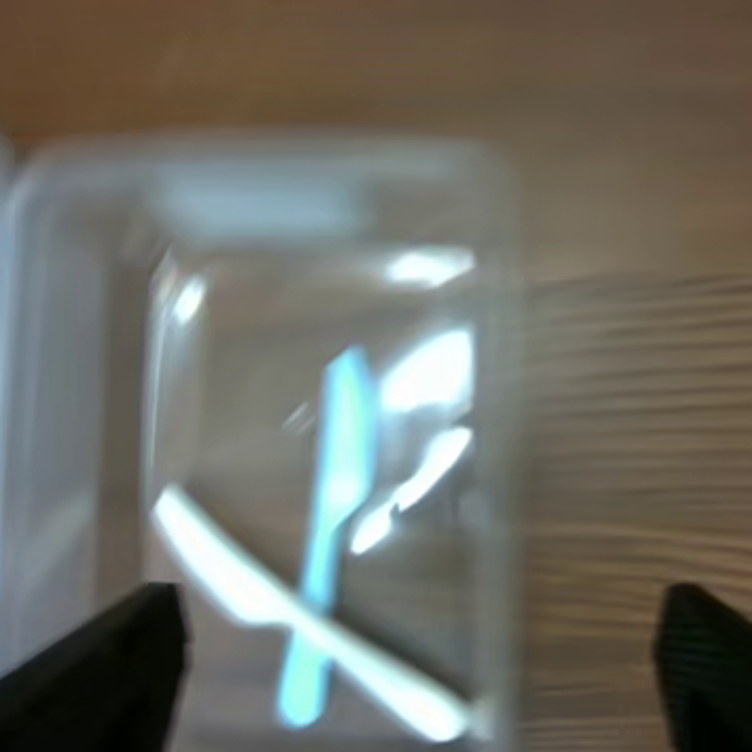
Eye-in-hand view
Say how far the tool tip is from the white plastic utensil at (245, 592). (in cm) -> ~24.4 cm.
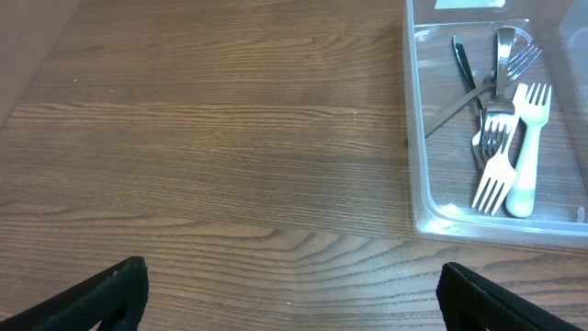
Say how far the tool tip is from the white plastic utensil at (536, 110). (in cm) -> ~36.5 cm.
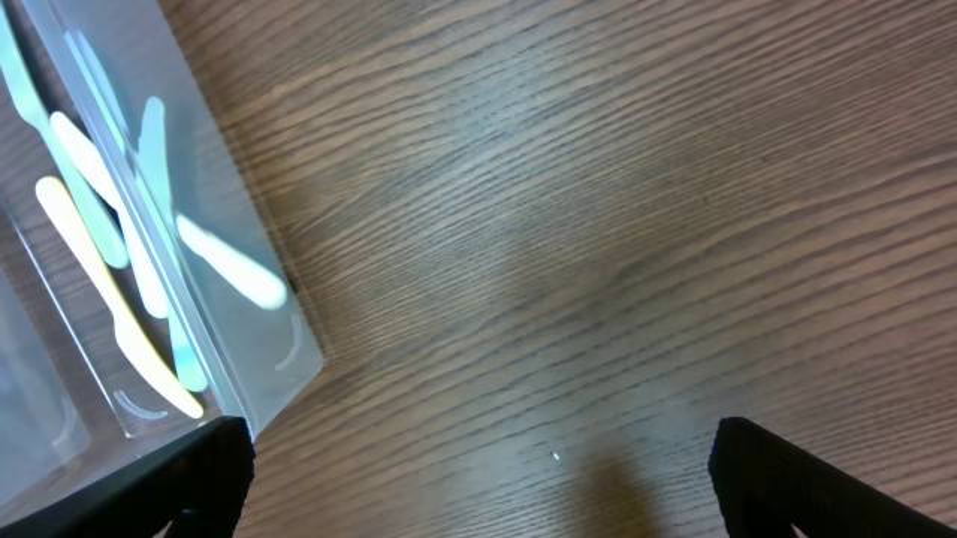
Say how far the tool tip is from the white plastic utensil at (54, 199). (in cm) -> ~33.7 cm.
